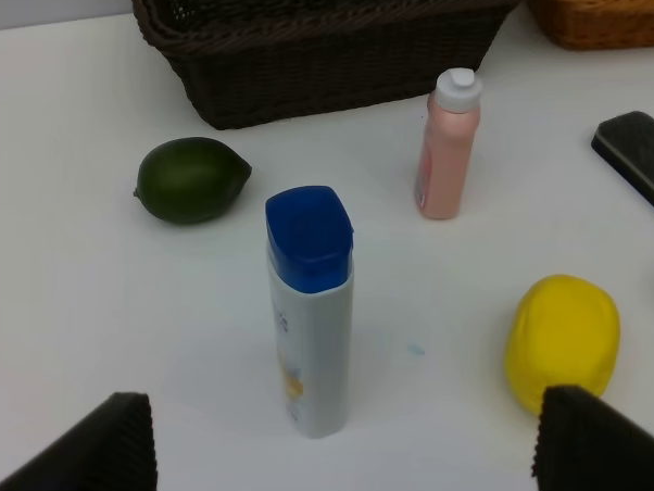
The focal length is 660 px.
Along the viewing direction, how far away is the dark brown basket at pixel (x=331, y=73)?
513 mm
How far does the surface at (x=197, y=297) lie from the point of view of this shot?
445 mm
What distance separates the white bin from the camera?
no white bin visible
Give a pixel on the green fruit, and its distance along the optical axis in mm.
(x=192, y=178), 447 mm
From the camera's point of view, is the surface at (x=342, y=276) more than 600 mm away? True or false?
false
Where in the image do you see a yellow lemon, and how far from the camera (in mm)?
(x=563, y=338), 362 mm
